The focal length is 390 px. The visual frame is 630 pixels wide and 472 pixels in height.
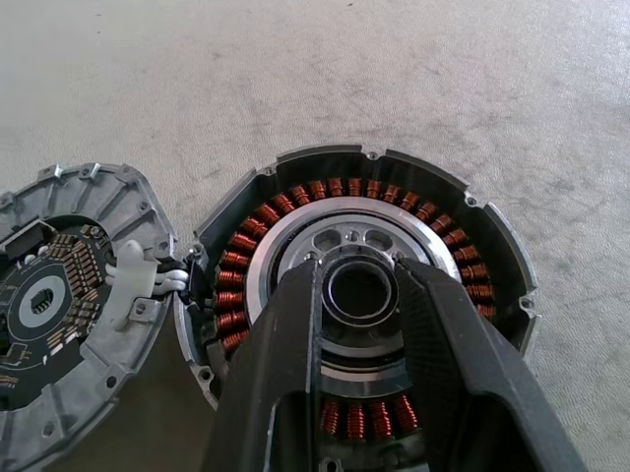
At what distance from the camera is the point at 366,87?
172 mm

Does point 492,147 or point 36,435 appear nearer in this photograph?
point 36,435

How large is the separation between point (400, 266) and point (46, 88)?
18.0 cm

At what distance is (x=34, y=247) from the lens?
0.384 feet

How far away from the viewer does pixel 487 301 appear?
0.340 feet

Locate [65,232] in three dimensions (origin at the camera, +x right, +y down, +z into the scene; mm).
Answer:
(-79, -2, 119)

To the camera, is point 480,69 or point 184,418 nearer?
point 184,418

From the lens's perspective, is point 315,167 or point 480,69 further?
point 480,69

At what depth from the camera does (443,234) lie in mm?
114

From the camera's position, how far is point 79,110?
0.164 metres

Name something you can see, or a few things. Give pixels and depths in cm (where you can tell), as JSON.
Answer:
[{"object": "small metal ring", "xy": [359, 317]}, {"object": "motor housing", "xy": [325, 188], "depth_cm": 12.0}]

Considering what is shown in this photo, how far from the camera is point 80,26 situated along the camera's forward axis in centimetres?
19.6

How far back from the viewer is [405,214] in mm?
114

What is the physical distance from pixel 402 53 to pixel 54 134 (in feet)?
0.524

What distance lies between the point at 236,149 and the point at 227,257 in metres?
0.061

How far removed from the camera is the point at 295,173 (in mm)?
120

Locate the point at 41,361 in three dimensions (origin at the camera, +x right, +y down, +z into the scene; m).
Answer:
(-0.071, 0.031, 0.096)

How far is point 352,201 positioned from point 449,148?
60 millimetres
